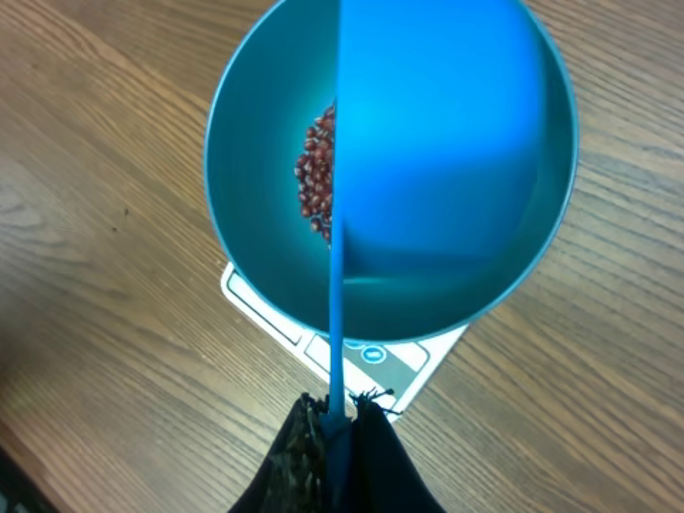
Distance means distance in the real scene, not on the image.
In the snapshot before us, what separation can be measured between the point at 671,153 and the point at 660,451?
0.165 m

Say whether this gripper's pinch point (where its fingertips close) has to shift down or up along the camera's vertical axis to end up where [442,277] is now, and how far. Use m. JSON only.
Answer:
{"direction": "up", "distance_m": 0.024}

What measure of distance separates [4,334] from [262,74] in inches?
14.52

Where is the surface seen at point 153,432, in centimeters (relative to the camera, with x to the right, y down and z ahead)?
(-15.1, 14.1, 37.1)

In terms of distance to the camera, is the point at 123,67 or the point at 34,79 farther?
the point at 34,79

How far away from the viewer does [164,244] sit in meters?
0.363

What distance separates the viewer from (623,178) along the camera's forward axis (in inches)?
10.04

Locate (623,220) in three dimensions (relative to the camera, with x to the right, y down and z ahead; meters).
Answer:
(0.158, -0.020, 0.255)

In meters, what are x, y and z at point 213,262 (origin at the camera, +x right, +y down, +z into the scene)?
(-0.096, 0.005, 0.348)

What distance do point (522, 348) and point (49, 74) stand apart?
0.438m

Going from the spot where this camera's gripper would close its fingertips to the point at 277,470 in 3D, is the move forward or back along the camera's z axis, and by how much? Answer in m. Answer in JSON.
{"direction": "back", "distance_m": 0.030}

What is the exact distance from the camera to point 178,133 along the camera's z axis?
35.6cm

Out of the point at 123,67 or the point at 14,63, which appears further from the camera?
the point at 14,63

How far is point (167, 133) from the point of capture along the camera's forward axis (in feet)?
1.179

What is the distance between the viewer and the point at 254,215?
0.247 m

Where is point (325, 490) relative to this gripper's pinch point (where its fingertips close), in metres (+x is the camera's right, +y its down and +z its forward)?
(-0.004, -0.004, -0.034)

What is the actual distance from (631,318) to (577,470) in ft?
0.311

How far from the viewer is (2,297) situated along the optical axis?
1.401 ft

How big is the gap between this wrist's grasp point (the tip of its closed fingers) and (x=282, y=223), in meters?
0.178

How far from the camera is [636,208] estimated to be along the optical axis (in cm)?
25.3

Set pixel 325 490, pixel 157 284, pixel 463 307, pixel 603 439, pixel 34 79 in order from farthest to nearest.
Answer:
pixel 34 79 → pixel 157 284 → pixel 603 439 → pixel 463 307 → pixel 325 490

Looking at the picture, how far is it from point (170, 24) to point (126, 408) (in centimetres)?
30.7

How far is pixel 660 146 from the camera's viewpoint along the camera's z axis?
0.815ft

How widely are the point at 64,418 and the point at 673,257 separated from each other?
471 mm

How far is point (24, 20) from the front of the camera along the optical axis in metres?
0.409

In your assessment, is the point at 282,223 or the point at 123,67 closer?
the point at 282,223

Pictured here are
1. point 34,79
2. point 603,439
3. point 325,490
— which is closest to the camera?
point 325,490
